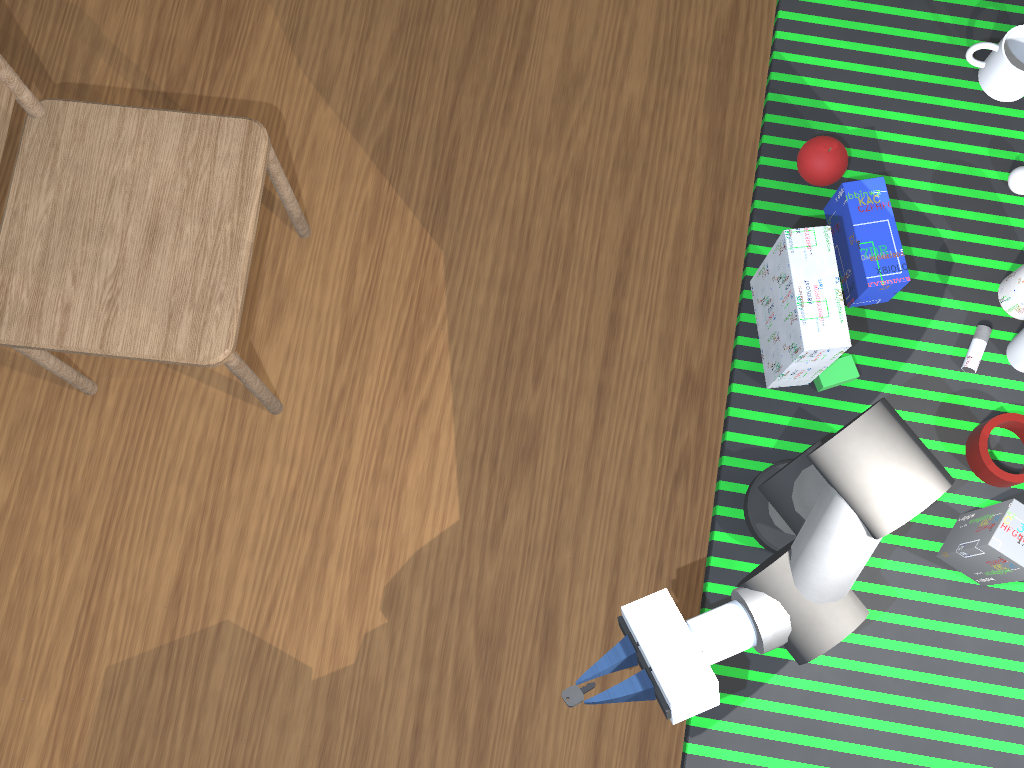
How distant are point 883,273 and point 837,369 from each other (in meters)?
0.149

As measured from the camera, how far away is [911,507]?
112.1cm

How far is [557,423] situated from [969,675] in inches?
37.60

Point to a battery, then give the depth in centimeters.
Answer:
(976, 349), 162.2 centimeters

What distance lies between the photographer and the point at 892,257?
157.2 centimetres

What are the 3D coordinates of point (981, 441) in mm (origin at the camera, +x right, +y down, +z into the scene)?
(656, 80, 1562)

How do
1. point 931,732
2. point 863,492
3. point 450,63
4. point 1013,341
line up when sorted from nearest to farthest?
point 863,492, point 931,732, point 1013,341, point 450,63

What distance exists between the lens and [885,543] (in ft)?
5.171

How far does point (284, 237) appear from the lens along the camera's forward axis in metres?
2.347

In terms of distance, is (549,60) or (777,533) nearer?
(777,533)

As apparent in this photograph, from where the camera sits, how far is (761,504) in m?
1.553

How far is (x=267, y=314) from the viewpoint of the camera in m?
2.308

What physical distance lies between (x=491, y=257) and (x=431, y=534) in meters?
0.589

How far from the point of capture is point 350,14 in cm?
247.1

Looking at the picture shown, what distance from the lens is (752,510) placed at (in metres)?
1.551

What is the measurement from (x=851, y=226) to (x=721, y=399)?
72.9 cm

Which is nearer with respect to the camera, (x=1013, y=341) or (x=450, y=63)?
(x=1013, y=341)

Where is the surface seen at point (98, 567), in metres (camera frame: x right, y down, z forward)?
(-0.808, 0.358, 2.185)
